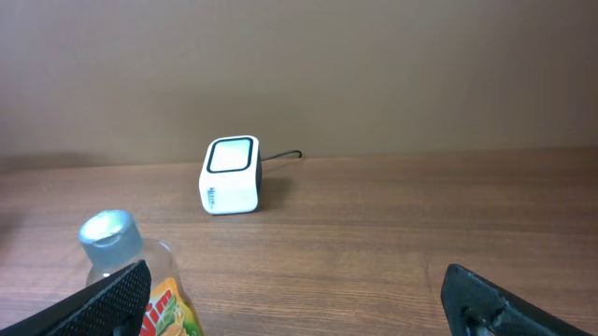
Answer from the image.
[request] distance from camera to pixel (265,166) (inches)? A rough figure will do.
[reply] 25
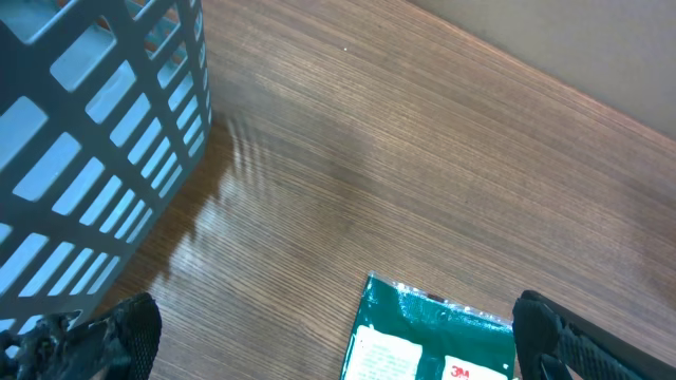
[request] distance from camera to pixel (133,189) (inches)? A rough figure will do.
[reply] 8
